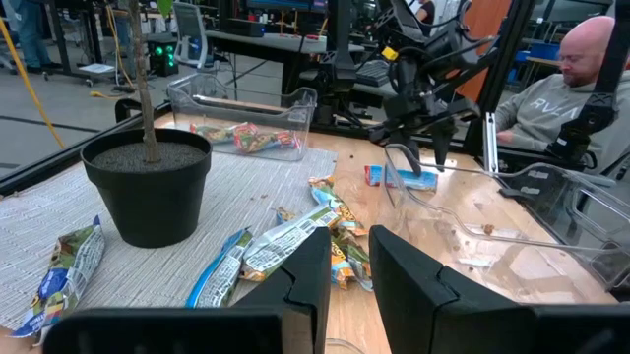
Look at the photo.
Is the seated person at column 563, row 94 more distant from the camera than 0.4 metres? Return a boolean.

true

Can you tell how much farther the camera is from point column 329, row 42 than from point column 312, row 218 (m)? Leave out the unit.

0.327

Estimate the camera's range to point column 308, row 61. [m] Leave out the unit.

1.071

